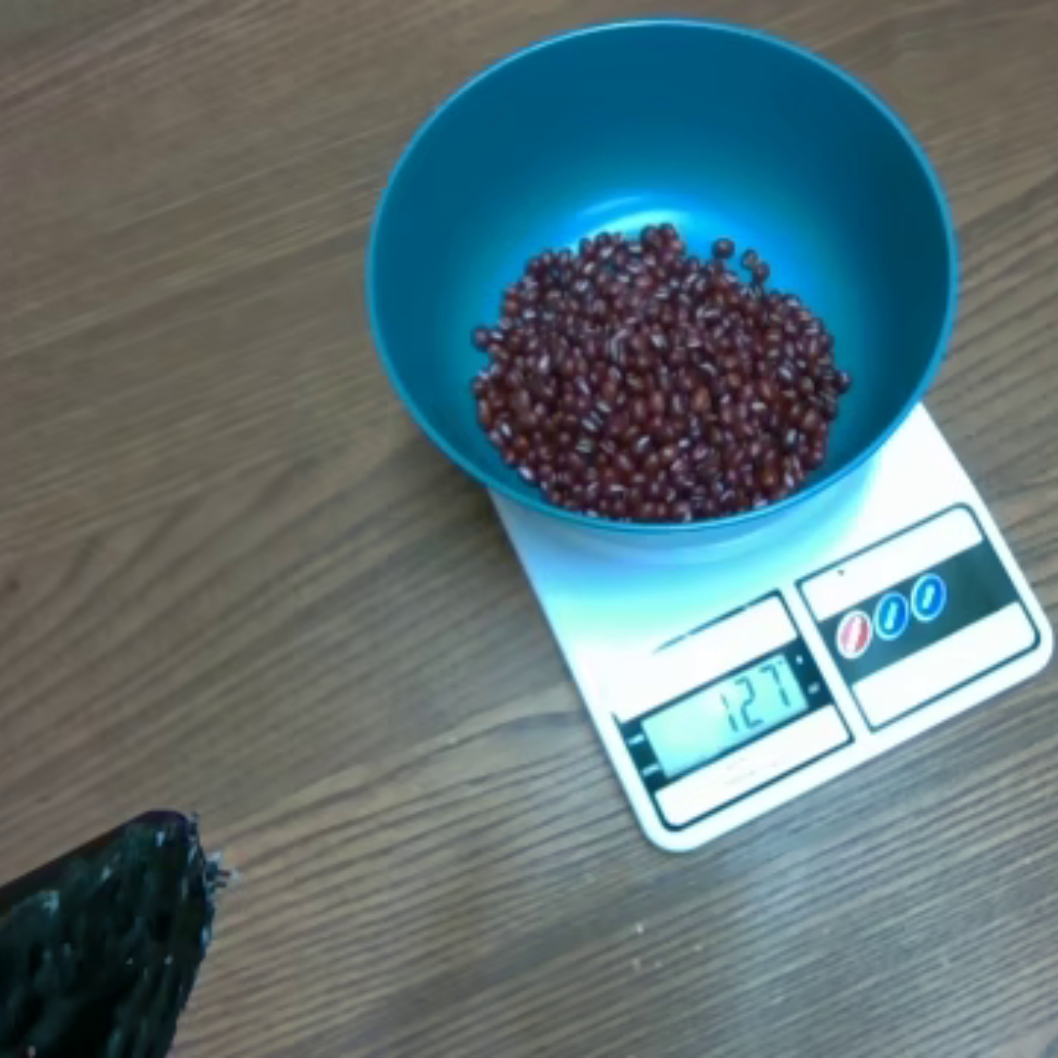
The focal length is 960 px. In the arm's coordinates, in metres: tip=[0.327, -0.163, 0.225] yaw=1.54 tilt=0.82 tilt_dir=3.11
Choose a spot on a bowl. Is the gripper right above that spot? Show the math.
Bowl: at (439, 268)
Spot straight below the gripper: (666, 882)
Gap right in the picture: about -0.075 m
Gap up in the picture: about 0.183 m
Picture right, in the arm's axes = (cos(yaw), sin(yaw)) = (cos(1.54), sin(1.54)) = (0.031, 1.000)
Picture up, in the arm's axes = (-sin(yaw), cos(yaw)) = (-1.000, 0.031)
Move = gap right * picture right + gap up * picture up = -0.075 * (0.031, 1.000) + 0.183 * (-1.000, 0.031) = (-0.185, -0.069) m
Target = tip + move = (0.327, -0.163) + (-0.185, -0.069) = (0.142, -0.232) m
Length of the move = sqrt((-0.185)^2 + (-0.069)^2) = 0.197 m
Lined up (within 0.02 m)? 0.197 >= 0.02, so no
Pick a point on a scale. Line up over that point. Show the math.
Scale: at (906, 706)
Spot straight below the gripper: (666, 882)
Gap right in the picture: about 0.078 m
Gap up in the picture: about 0.055 m
Picture right, in the arm's axes = (cos(yaw), sin(yaw)) = (cos(1.54), sin(1.54)) = (0.031, 1.000)
Picture up, in the arm's axes = (-sin(yaw), cos(yaw)) = (-1.000, 0.031)
Move = gap right * picture right + gap up * picture up = 0.078 * (0.031, 1.000) + 0.055 * (-1.000, 0.031) = (-0.053, 0.080) m
Target = tip + move = (0.327, -0.163) + (-0.053, 0.080) = (0.274, -0.083) m
Length of the move = sqrt((-0.053)^2 + 0.080^2) = 0.096 m
Lined up before the move (within 0.02 m)? 0.096 >= 0.02, so no
